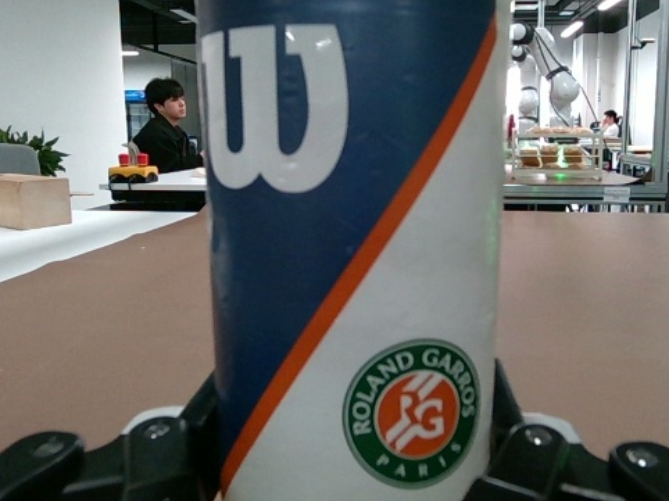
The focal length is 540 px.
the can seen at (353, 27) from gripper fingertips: 11.6 cm
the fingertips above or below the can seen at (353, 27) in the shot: below
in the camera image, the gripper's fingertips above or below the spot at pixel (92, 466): above
